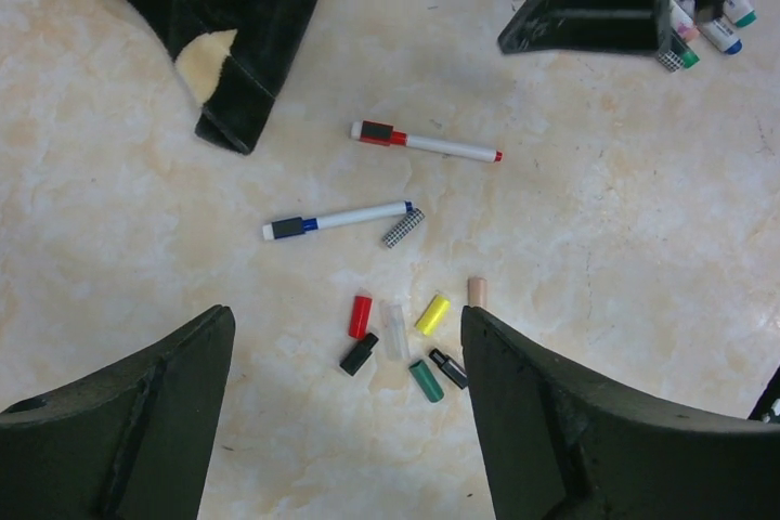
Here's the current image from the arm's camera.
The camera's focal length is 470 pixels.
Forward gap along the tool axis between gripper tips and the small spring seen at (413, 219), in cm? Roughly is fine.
Around 17 centimetres
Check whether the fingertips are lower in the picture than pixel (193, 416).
No
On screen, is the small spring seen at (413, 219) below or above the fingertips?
Above
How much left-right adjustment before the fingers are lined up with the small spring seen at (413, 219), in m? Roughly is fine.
Right: 0.05 metres
